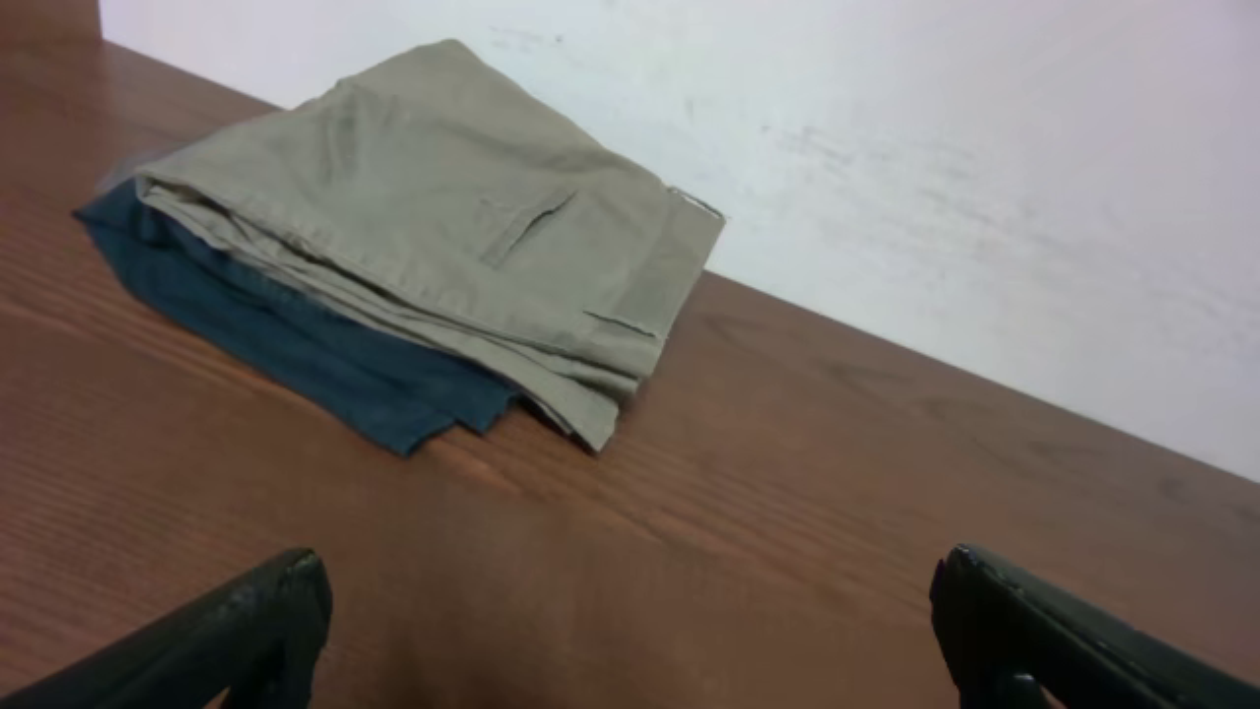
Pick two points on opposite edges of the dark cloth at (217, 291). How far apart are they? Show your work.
Physical span: about 22.4 cm
Endpoints: (74, 215), (479, 432)
Apparent span = sqrt((479 - 74)^2 + (432 - 215)^2) = 459 px
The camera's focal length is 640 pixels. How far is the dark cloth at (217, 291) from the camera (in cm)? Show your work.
Distance from the camera = focal length * physical span / apparent span = 640 * 22.4 / 459 = 31.2 cm
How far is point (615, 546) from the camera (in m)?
0.303
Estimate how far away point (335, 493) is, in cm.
27.3
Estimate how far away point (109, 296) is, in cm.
31.9
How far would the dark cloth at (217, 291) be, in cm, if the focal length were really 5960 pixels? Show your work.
Distance from the camera = focal length * physical span / apparent span = 5960 * 22.4 / 459 = 290.9 cm
